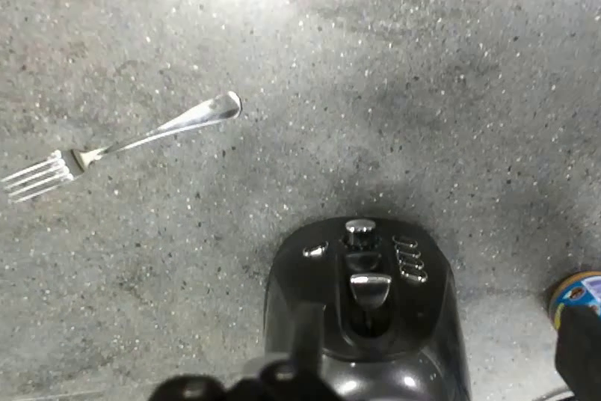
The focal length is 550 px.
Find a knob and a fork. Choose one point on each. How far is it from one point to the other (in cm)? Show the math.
Knob: pixel (362, 238), depth: about 41.3 cm
Fork: pixel (39, 178), depth: about 44.4 cm
Gap in the image plane: about 26.4 cm
Depth gap = 44.4 - 41.3 = 3.1 cm
Straight-line distance = sqrt(gap in the image plane^2 + depth gap^2) = sqrt(26.4^2 + 3.1^2) = 26.6 cm
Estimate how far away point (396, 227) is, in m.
0.454
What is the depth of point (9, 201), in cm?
45.2
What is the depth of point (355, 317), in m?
0.352
